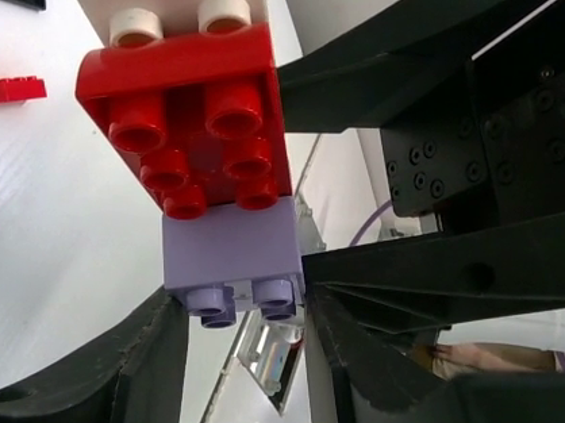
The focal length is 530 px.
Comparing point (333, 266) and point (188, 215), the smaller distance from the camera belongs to point (188, 215).
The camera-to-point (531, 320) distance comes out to 42.9 centimeters.
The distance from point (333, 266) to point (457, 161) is 6.1 centimeters.
